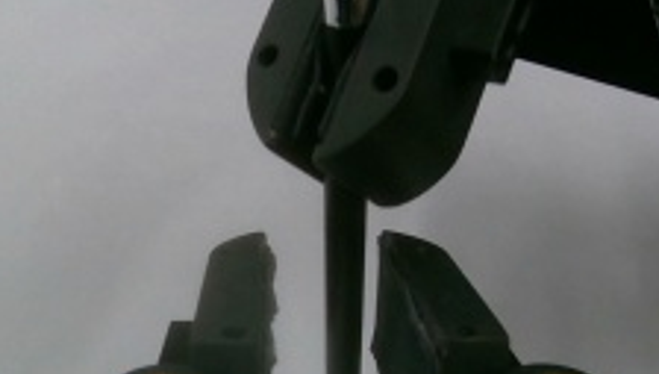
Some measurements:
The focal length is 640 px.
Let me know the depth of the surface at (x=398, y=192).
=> Looks like 8.3 centimetres.
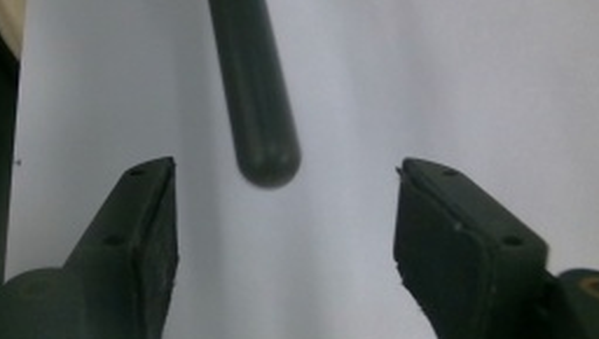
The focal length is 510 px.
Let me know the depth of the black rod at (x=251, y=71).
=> Looks like 9.2 centimetres.
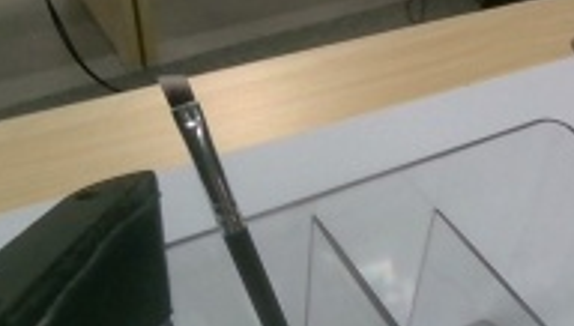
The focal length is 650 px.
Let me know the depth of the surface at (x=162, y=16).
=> Looks like 169.3 centimetres.
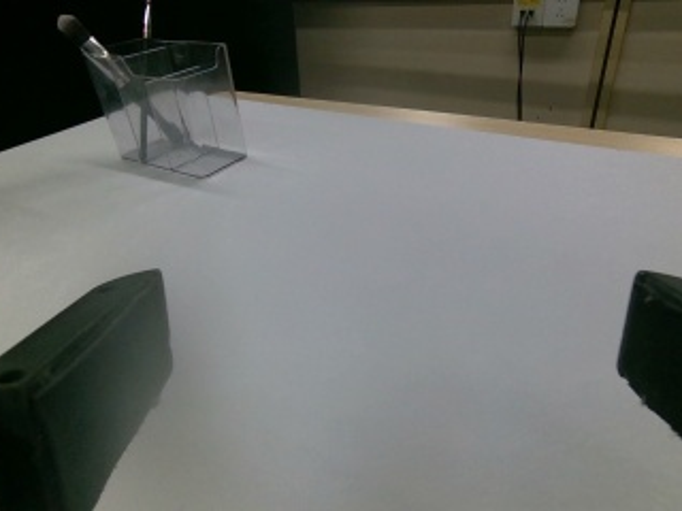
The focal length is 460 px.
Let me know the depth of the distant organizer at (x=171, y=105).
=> Looks like 37.3 centimetres.
